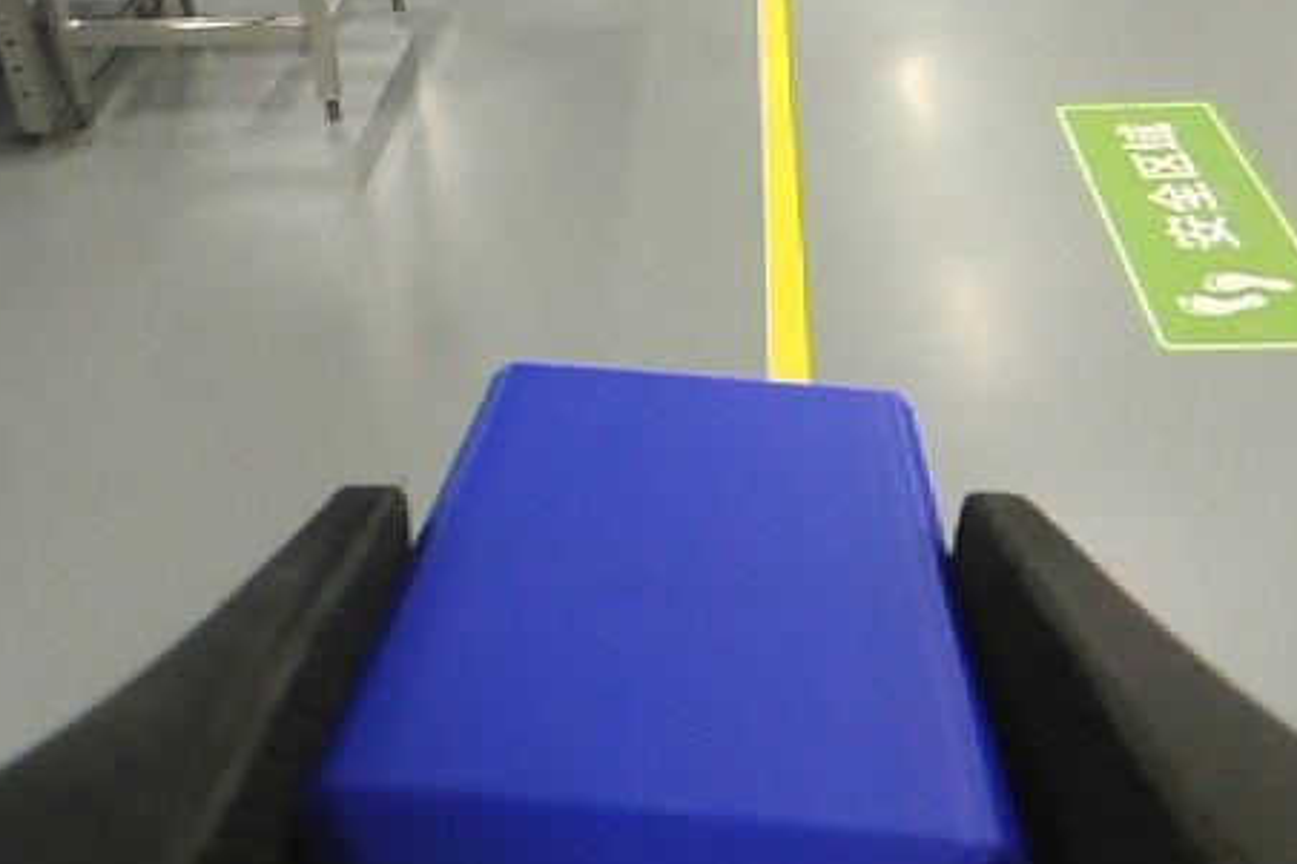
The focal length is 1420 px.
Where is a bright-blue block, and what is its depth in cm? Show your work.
Position in the image: (667, 730)
Edges: (371, 670), (965, 670)
Apparent size = 965 - 371 = 594 px
Actual size: about 4.1 cm
Distance from the camera = focal length * actual size / apparent size = 1420 * 4.1 / 594 = 9.8 cm
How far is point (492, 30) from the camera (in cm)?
295.3
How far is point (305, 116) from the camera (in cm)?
261.2
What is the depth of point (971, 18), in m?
2.89
